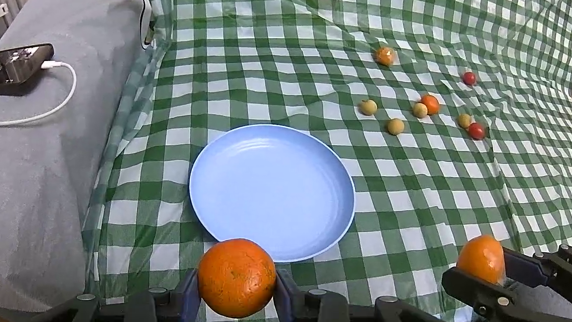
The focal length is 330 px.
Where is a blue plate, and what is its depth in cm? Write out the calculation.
Location: (268, 184)
Endpoints: (195, 162), (352, 220)
Apparent size = √((352 - 195)² + (220 - 162)²) = 167 px
True size ≈ 19.8 cm
Distance = focal length · true size / apparent size = 330 · 19.8 / 167 = 39.1 cm
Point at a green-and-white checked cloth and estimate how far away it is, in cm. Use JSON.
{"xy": [273, 4], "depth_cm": 58.1}
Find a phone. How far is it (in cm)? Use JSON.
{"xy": [5, 72], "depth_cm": 26.4}
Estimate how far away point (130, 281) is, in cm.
32.9
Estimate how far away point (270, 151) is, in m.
0.432
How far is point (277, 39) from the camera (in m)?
0.599
